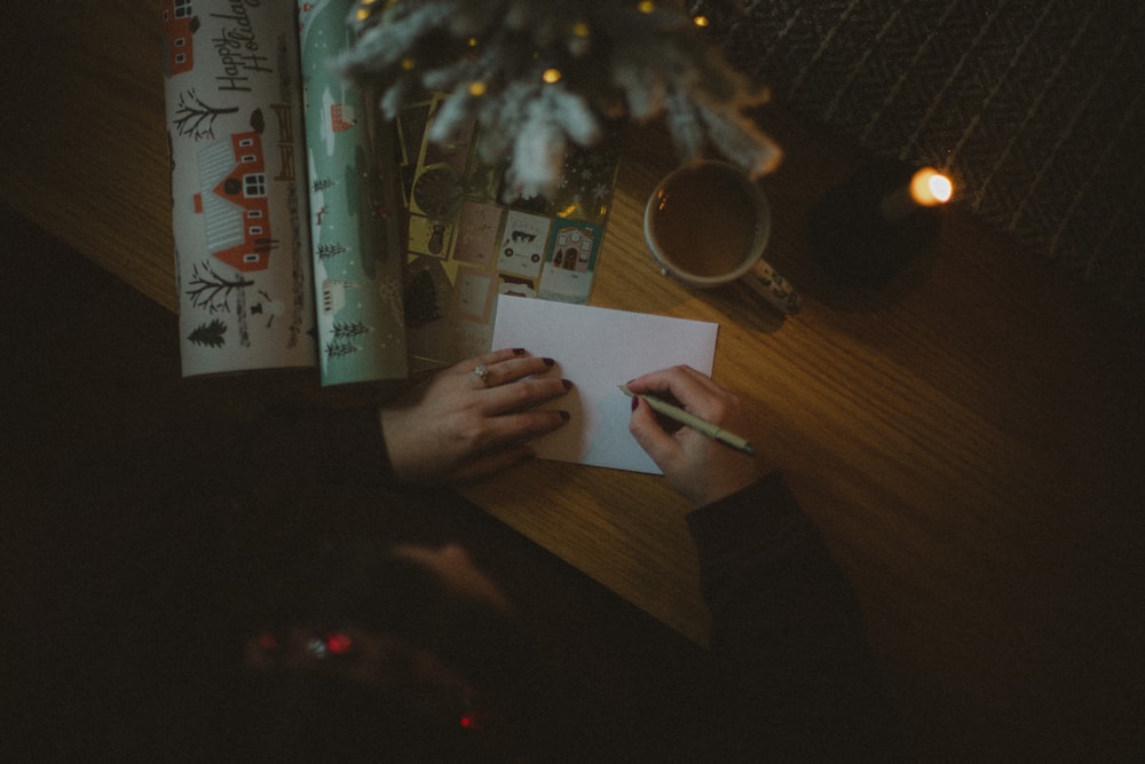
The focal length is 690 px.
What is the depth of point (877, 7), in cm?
53.2
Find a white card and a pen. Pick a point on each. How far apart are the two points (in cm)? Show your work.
White card: pixel (600, 370), depth ~ 55.4 cm
Pen: pixel (693, 422), depth ~ 50.6 cm
Offset in the image plane ~ 7.6 cm
Depth offset = 55.4 - 50.6 = 4.8 cm
Straight-line distance = sqrt(offset in the image plane**2 + depth offset**2) = sqrt(7.6**2 + 4.8**2) = 9.0 cm
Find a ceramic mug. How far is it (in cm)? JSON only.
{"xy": [715, 230], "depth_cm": 52.2}
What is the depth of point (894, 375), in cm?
55.6
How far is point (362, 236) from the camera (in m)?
0.481
